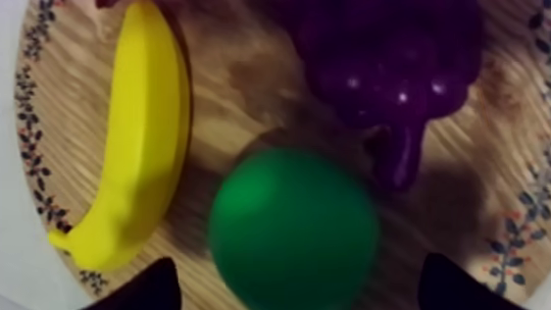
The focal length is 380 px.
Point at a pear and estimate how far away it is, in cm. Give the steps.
Location: (293, 235)
Edges: (230, 173), (354, 296)
Size in the image = √((354 - 230)² + (296 - 173)²) = 175 px
True size ≈ 6.0 cm
Distance from the camera = focal length · true size / size in the image = 380 · 6.0 / 175 = 13.0 cm
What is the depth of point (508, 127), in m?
0.14
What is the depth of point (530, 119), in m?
0.13
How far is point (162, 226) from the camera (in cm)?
18.4
